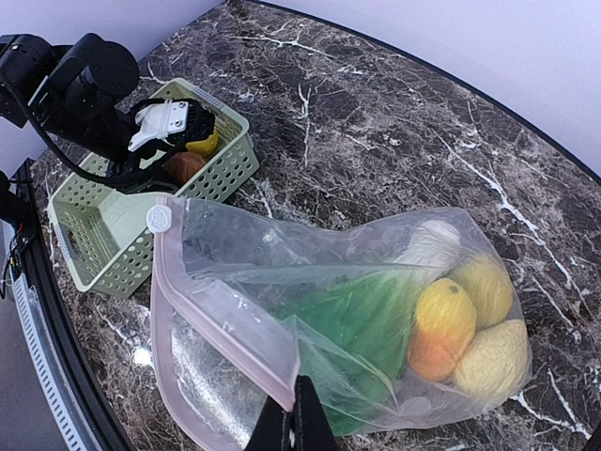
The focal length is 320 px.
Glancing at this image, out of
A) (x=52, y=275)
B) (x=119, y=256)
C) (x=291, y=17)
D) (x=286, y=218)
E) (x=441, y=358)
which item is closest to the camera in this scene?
(x=441, y=358)

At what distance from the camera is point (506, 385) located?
217 mm

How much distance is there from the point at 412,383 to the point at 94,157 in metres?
0.52

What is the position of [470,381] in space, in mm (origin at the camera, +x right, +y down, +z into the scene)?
(155, 135, 228)

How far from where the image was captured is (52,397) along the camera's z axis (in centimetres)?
36.0

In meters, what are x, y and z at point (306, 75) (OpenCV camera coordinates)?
(0.025, -0.254, 0.504)

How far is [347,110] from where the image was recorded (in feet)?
1.49

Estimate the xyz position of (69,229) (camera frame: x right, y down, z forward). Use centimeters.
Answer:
(-33.1, 0.5, 40.2)

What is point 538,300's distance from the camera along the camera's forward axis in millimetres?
288

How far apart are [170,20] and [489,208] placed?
0.83m

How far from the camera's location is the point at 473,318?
0.23 metres

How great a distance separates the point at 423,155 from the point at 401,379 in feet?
0.92

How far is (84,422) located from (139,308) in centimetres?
20.1

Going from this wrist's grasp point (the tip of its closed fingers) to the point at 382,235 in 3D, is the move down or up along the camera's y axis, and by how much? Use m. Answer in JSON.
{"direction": "up", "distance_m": 0.042}

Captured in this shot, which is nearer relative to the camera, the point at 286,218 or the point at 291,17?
the point at 286,218

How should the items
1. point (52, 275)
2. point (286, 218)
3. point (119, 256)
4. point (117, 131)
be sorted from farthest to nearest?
point (52, 275)
point (286, 218)
point (119, 256)
point (117, 131)

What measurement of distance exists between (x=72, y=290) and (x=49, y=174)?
33.1 centimetres

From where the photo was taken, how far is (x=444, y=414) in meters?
0.25

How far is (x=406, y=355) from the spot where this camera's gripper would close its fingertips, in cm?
18.9

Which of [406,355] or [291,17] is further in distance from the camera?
[291,17]

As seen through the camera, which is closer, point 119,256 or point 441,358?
point 441,358

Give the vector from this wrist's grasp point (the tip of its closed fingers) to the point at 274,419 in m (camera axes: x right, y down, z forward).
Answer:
(-0.005, -0.005, -0.026)

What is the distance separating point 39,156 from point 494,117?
3.179 feet

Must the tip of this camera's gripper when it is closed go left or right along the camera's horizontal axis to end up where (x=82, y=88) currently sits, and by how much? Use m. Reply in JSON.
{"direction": "left", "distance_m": 0.179}

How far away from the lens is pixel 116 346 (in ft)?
1.24

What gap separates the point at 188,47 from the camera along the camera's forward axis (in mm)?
640

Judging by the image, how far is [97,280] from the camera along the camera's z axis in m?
0.33
